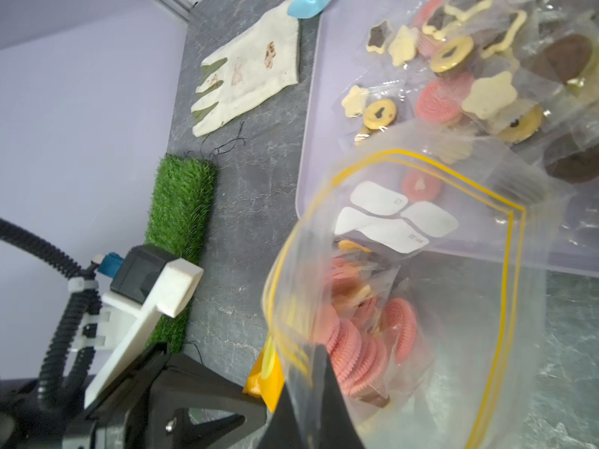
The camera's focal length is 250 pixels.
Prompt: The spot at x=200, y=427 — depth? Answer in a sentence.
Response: The camera sees the spot at x=200, y=427 at a depth of 182 millimetres.

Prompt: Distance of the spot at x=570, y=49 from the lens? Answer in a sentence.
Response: From the lens, the spot at x=570, y=49 is about 147 millimetres away.

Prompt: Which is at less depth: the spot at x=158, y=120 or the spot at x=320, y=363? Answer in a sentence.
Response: Of the spot at x=158, y=120 and the spot at x=320, y=363, the camera is closer to the spot at x=320, y=363.

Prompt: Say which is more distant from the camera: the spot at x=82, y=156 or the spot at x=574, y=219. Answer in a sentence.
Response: As for the spot at x=82, y=156 and the spot at x=574, y=219, the farther away is the spot at x=82, y=156.

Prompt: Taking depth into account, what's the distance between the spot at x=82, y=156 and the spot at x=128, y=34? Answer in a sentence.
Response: From the spot at x=82, y=156 to the spot at x=128, y=34 it is 262 millimetres.

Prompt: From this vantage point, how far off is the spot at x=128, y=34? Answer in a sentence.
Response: The picture puts the spot at x=128, y=34 at a depth of 535 millimetres.

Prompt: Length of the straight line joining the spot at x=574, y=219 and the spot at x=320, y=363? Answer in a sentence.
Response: The spot at x=574, y=219 and the spot at x=320, y=363 sit about 189 millimetres from each other.

